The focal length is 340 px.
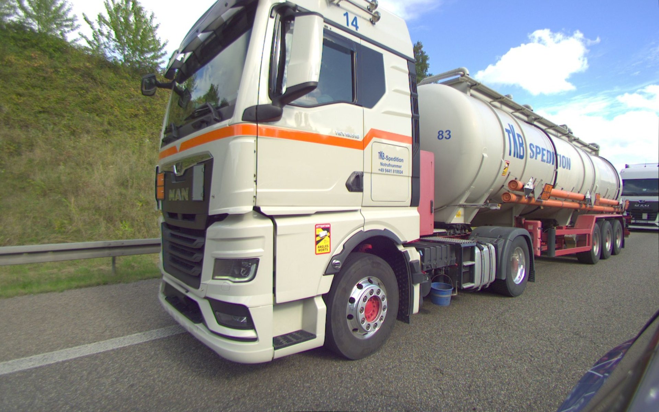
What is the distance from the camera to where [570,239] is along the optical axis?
330 inches

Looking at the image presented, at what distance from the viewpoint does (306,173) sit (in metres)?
2.83

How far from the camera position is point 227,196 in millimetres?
2546

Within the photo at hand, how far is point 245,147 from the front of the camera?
254 cm

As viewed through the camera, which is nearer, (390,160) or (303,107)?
(303,107)

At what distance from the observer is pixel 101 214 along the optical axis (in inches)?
401

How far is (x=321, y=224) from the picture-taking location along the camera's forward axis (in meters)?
2.89

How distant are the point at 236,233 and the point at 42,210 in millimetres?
10073

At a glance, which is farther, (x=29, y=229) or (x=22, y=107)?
(x=22, y=107)

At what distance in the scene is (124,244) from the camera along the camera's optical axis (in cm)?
677

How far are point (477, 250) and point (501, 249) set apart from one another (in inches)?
31.3

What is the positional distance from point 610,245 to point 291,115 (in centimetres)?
1103

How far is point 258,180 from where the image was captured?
8.40ft

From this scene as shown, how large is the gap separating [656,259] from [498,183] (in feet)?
23.5

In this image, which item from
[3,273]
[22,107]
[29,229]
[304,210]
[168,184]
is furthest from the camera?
[22,107]

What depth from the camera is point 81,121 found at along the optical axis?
14.2 meters

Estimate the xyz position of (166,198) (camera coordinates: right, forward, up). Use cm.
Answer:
(-181, 390, 4)

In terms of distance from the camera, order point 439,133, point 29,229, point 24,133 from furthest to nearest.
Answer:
point 24,133 → point 29,229 → point 439,133

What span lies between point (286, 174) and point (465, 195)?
3.72 metres

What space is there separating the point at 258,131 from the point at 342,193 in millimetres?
934

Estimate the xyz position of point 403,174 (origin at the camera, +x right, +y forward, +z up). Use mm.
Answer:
(834, 3628, 283)

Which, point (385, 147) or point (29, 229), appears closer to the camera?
point (385, 147)

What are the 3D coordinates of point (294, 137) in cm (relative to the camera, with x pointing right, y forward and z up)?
(-25, 274, 50)
